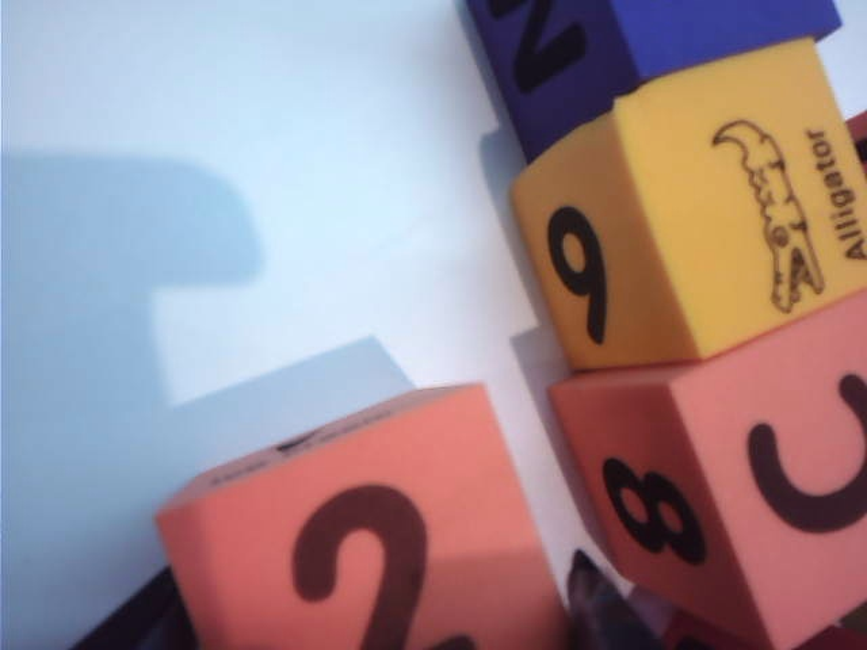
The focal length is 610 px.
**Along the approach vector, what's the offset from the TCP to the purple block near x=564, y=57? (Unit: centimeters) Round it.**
Roughly 7cm ahead of the tips.

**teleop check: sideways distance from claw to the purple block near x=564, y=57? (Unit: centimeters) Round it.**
Maybe 3cm to the right.

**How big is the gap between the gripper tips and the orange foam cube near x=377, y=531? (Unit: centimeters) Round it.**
Roughly 1cm.

